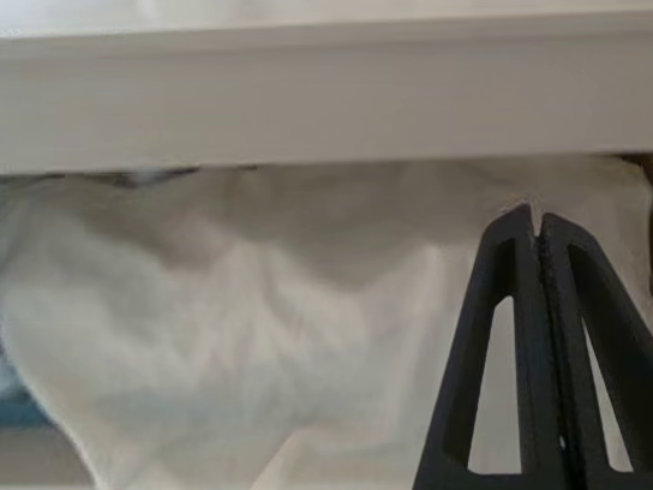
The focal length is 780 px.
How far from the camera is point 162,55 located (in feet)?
1.758

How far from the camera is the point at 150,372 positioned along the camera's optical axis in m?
0.852

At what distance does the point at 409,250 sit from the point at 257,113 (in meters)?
0.255

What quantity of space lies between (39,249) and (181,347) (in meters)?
0.192

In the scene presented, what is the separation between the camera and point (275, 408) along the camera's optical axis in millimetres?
844

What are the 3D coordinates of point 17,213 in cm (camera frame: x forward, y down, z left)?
(92.7, -3.4, 33.0)

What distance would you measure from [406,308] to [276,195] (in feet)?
0.649

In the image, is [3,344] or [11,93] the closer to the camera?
[11,93]

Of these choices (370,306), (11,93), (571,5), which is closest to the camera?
(571,5)

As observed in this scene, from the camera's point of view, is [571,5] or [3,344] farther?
[3,344]

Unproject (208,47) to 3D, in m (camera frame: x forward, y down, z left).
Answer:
(0.524, -0.126, 0.072)

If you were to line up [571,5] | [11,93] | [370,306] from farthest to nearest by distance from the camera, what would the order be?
1. [370,306]
2. [11,93]
3. [571,5]

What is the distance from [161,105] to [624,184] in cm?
46.2

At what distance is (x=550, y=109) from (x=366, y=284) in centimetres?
30.5

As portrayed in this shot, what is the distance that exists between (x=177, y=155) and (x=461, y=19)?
0.226 meters

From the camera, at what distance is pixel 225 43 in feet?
1.707

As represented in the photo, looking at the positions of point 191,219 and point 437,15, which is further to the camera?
point 191,219

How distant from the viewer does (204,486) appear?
0.839 meters

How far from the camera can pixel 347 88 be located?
1.724ft

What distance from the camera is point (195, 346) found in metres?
0.833

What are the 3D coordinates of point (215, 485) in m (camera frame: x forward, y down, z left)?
(0.837, 0.251, 0.112)

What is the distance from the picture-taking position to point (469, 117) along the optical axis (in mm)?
524

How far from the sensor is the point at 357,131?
547mm
